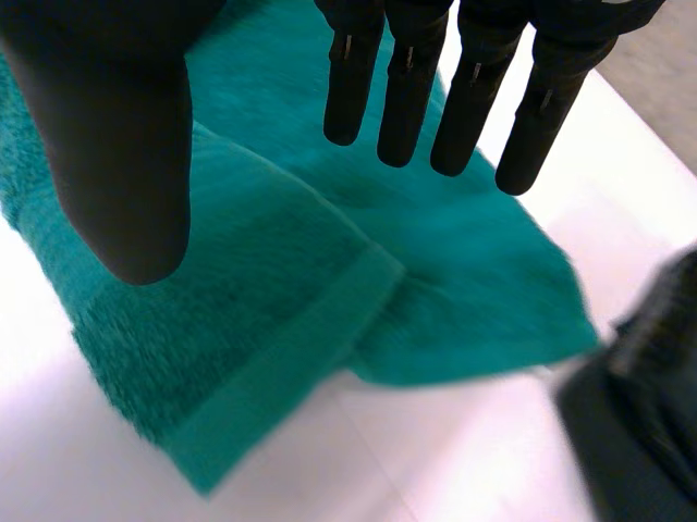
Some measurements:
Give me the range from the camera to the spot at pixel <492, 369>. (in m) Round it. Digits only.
0.21
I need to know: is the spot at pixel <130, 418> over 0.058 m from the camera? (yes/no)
yes
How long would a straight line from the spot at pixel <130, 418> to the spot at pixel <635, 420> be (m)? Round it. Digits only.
0.21
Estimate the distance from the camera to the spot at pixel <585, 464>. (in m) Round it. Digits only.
0.21
